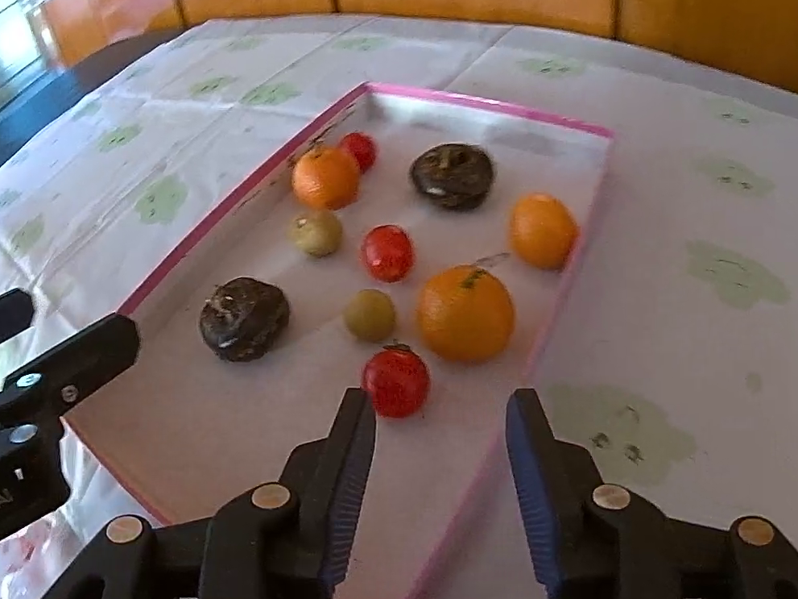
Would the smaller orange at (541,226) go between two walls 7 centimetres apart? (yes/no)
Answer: Yes.
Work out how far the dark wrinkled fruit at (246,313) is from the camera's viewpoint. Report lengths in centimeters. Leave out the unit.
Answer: 21.0
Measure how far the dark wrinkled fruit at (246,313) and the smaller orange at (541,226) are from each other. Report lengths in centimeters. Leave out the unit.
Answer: 14.4
